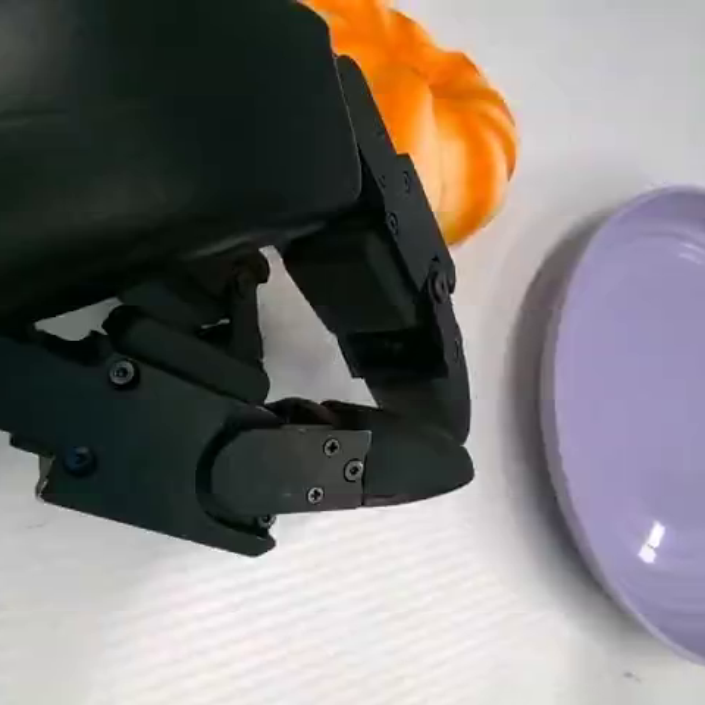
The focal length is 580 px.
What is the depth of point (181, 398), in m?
0.086
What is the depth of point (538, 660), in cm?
21.7
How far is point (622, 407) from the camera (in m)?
0.247
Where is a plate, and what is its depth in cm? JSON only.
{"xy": [692, 441], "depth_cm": 26.3}
